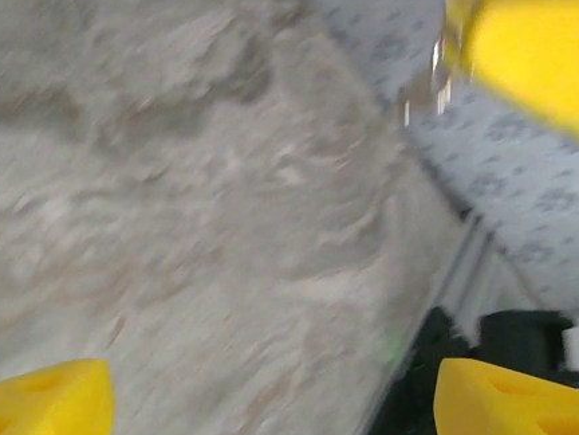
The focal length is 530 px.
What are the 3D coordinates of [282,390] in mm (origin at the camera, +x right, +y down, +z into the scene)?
(-6, 135, 419)

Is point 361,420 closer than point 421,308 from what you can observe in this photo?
Yes

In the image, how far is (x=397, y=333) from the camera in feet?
1.765

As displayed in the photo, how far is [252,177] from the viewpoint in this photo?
487 mm

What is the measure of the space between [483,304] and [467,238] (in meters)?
0.088

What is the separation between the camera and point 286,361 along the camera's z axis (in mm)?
433

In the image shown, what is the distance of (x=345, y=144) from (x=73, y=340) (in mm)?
377

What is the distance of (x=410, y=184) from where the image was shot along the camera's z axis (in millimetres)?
664

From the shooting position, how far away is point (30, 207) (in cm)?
34.0

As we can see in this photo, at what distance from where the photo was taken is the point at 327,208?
0.540 meters

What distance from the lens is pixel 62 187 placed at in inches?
14.16

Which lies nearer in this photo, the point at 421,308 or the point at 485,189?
the point at 421,308

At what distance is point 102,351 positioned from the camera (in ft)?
1.110

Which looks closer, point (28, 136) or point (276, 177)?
point (28, 136)

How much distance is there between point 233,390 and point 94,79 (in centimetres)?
26.4

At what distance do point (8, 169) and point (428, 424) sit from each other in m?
0.404

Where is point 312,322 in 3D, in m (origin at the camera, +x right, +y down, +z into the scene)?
(0.020, 0.092, 0.468)

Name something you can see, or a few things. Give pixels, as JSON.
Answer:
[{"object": "key", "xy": [428, 89]}]
